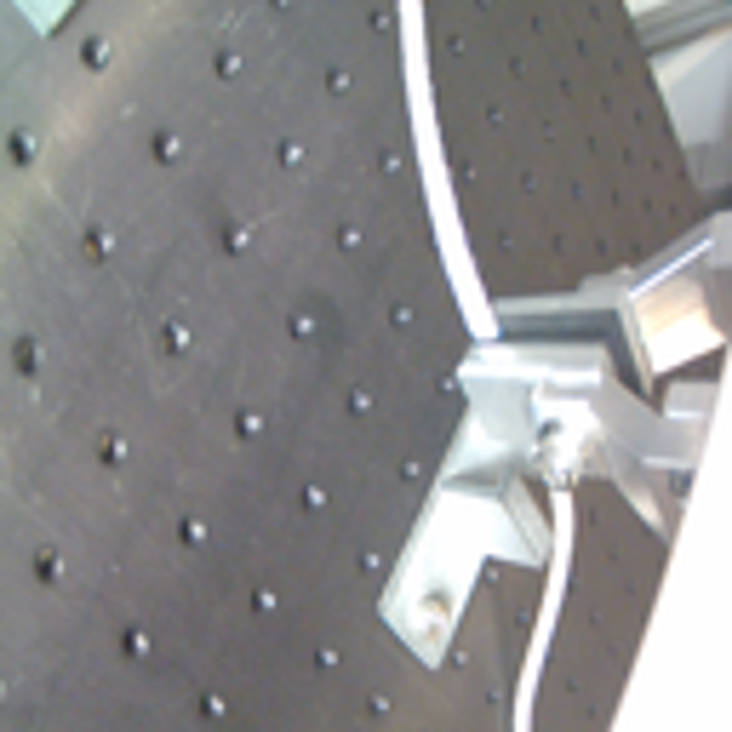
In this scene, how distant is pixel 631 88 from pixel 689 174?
0.076 m

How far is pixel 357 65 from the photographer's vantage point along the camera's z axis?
0.172 m

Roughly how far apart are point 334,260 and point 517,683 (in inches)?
5.54

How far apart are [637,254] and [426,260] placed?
0.482ft

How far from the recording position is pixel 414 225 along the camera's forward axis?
0.185 meters

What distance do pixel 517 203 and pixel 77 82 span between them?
155 millimetres

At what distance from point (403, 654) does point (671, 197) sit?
0.814ft

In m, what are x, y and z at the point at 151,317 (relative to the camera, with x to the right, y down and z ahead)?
(-0.049, -0.008, 0.135)

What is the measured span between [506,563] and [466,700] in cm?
4.0

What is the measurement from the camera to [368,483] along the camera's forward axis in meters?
0.173

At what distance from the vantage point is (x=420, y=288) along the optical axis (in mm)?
186

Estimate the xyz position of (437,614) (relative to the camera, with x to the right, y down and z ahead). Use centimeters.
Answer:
(2.4, 5.8, 17.8)

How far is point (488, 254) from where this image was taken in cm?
20.6

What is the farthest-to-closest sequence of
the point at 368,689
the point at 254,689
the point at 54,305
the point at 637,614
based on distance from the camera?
the point at 637,614
the point at 368,689
the point at 254,689
the point at 54,305

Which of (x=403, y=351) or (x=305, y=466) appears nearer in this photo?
(x=305, y=466)

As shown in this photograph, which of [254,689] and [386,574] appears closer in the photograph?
[254,689]

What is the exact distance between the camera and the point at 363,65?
0.570 ft

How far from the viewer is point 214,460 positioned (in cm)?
14.4

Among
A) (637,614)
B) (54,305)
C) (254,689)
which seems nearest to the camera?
(54,305)

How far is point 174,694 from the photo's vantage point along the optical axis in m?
0.136

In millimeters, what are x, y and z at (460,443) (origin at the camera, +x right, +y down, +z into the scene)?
(32, 19, 193)

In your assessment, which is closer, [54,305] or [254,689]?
[54,305]

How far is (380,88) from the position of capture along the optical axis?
0.178m
